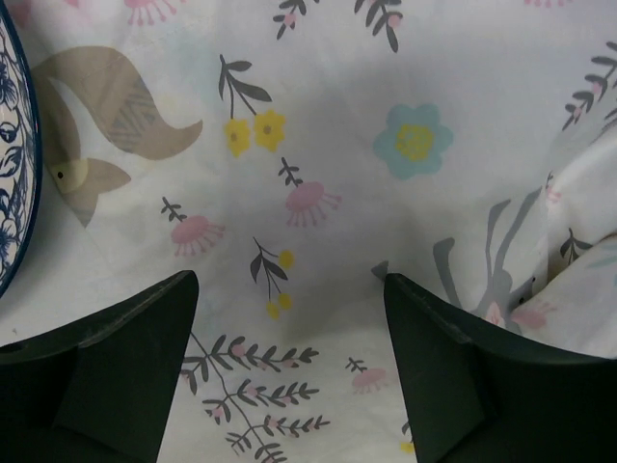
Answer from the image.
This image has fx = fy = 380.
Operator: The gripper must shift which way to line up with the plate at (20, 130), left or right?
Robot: Left, judging by the image.
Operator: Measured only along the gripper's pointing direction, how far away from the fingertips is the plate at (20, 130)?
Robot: About 3.3 cm.
